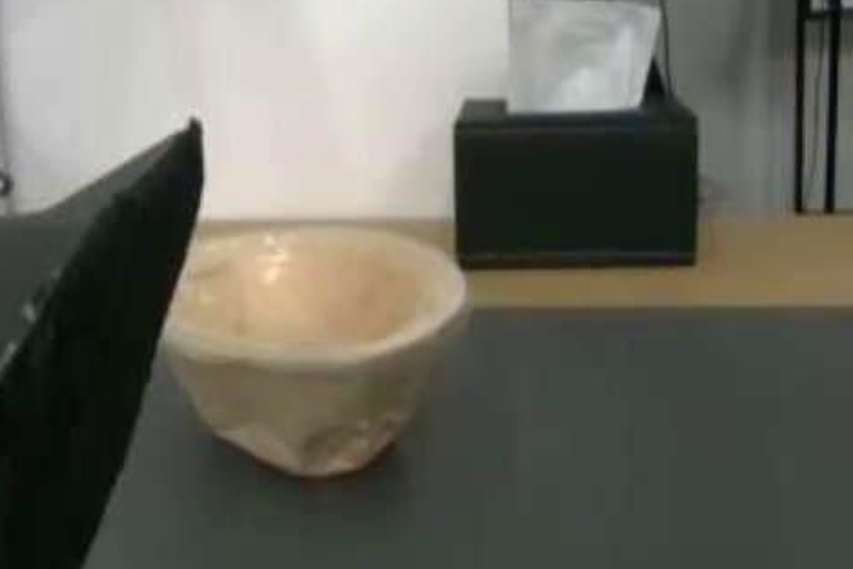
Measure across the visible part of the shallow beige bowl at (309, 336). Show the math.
True span ≈ 13.0 cm
Opposite edges: (265, 461), (347, 229)
Apparent span = √((347 − 265)² + (461 − 229)²) = 246 px
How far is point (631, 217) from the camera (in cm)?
72.6
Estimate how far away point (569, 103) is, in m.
0.765
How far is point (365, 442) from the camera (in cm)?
43.8
